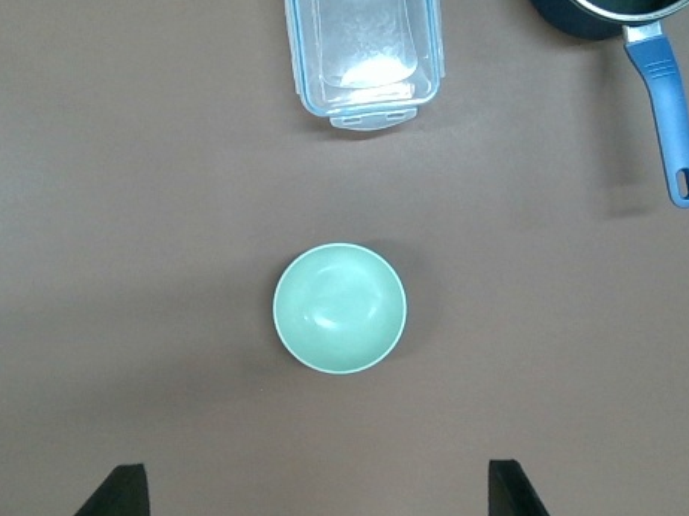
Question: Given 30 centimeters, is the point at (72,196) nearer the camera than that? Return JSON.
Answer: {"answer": false}

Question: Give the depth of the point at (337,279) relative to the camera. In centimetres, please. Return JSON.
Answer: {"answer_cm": 62.3}

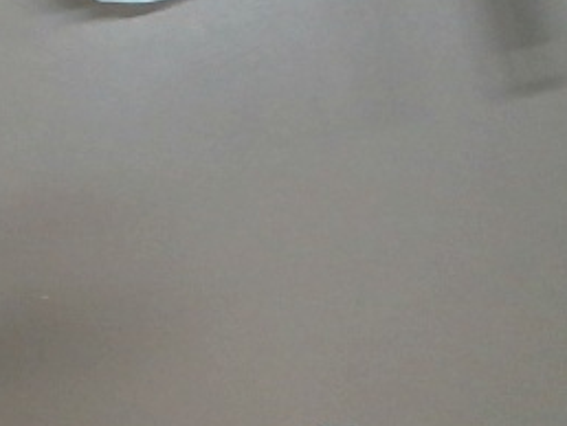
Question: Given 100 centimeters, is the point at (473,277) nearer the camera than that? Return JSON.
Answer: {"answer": true}

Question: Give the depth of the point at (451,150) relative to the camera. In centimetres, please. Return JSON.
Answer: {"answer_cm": 65.9}

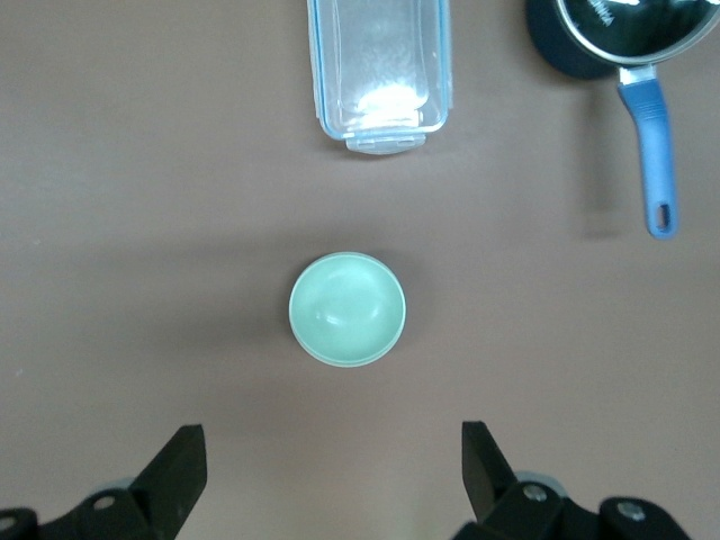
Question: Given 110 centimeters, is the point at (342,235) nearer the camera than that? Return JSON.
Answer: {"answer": true}

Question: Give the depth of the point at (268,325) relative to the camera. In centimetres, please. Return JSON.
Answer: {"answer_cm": 55.5}

